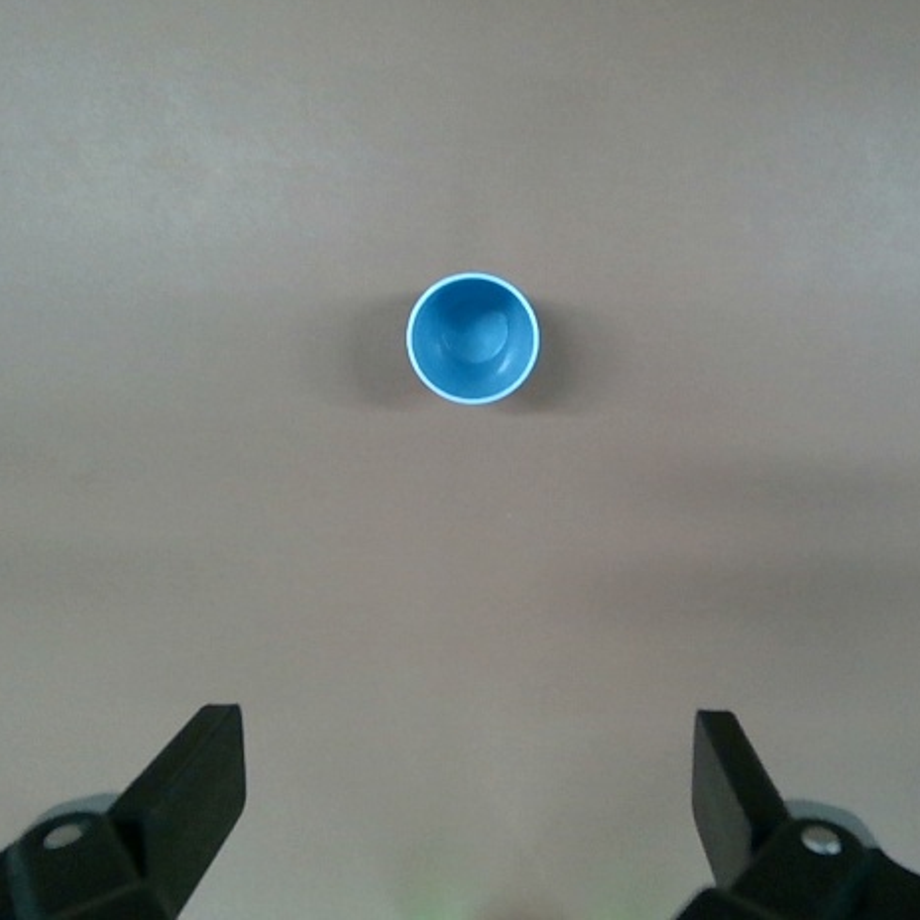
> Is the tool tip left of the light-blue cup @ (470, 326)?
No
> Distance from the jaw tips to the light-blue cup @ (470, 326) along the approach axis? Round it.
It's 0.41 metres.
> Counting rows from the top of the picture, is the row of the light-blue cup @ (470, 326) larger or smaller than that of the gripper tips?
The row number is smaller for the light-blue cup @ (470, 326).
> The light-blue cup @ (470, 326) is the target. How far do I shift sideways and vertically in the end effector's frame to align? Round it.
The gripper should go 0.03 metres to the left and 0.10 metres up.
